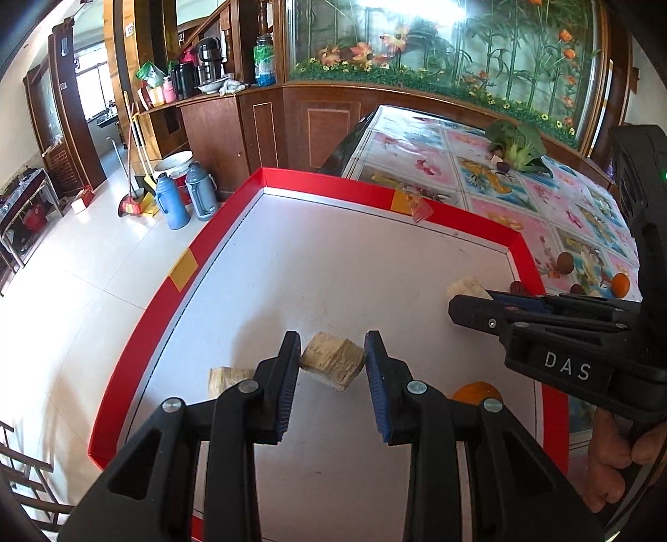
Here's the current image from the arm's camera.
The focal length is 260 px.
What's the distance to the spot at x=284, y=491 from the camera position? Estimated at 9.0 cm.
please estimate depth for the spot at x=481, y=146 Maybe 42.5 cm.
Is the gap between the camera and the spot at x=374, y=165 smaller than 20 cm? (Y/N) N
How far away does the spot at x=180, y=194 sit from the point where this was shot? 131.6 cm from the camera.
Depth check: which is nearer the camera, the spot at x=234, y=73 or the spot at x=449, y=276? The spot at x=449, y=276, by the look of it.
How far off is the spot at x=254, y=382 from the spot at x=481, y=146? My estimate is 57.8 cm.
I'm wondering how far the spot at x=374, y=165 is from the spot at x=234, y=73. That's roughly 135.4 cm.
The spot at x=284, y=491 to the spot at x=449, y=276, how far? Roughly 18.2 cm.
